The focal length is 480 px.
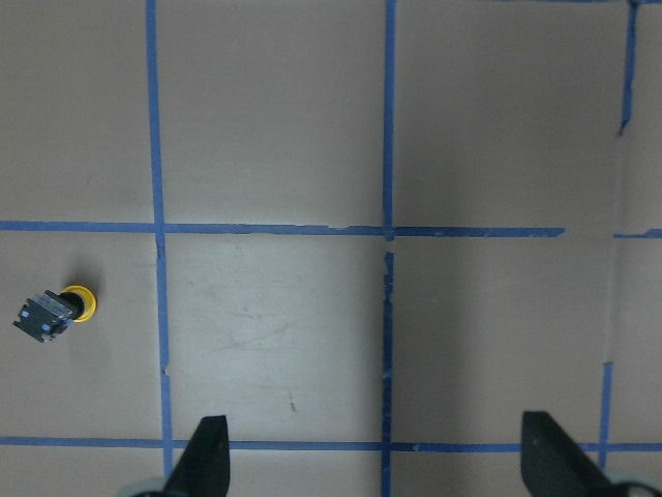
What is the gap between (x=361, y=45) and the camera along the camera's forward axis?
0.472 metres

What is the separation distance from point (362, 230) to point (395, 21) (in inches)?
8.13

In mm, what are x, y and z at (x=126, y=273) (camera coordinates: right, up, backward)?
(-222, -27, -505)

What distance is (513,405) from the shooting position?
53.0cm

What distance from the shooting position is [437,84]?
0.479 metres

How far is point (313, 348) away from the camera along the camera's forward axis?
0.519 metres

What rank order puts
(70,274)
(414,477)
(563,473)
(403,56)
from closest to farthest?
(563,473) < (403,56) < (70,274) < (414,477)

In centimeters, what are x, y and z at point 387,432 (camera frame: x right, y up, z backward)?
(5.3, -20.3, -53.3)

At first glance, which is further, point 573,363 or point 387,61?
point 573,363

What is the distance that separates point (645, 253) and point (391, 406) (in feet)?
1.031

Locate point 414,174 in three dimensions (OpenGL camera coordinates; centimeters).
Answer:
(7.6, 7.5, -49.2)

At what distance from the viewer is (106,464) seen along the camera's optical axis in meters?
0.536

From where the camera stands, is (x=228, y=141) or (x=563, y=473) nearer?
(x=563, y=473)

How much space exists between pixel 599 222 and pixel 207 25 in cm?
44.1

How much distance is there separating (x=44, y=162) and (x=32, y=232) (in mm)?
74

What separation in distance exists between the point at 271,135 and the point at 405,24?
0.556 ft

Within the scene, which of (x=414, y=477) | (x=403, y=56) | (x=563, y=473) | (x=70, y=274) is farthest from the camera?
(x=414, y=477)

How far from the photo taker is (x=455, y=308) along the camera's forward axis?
20.22 inches

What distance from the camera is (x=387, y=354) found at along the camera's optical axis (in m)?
0.520

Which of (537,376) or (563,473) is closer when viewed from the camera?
(563,473)

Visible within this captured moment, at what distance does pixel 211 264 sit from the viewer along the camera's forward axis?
50.4cm

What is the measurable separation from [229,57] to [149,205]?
0.168 m

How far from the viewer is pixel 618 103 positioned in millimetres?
483
